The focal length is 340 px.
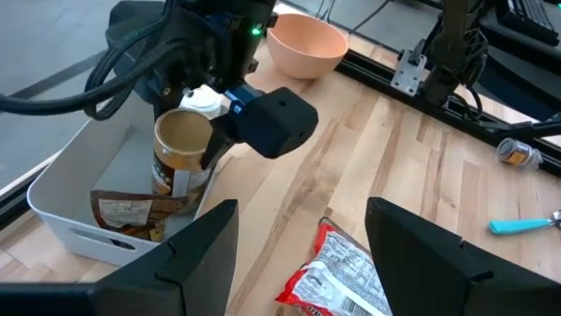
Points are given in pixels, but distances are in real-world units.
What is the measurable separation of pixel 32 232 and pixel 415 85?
2.146 ft

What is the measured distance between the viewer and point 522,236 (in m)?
0.494

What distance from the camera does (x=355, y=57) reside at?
0.695m

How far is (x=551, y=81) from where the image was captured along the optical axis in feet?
4.032

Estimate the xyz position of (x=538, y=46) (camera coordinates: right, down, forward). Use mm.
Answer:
(693, -301, 903)

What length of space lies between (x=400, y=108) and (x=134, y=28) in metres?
0.516

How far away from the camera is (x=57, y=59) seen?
1.782m

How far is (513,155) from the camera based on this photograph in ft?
1.933

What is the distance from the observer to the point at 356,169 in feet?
1.649

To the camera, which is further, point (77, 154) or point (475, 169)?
point (475, 169)

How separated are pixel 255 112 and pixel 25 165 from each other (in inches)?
58.34

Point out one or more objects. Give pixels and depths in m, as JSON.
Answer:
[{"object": "peach bowl", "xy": [303, 40], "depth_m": 0.650}, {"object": "white bin", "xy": [62, 188], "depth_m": 0.313}, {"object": "brown taco-mix packet", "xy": [130, 212], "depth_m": 0.287}]

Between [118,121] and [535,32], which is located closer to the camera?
[118,121]

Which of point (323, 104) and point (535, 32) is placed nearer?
point (323, 104)

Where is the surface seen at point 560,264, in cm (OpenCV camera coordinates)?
(39.1, 14.9, 47.5)

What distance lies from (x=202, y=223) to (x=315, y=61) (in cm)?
51.0

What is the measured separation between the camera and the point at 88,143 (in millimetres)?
341

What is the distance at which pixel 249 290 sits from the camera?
0.346 m
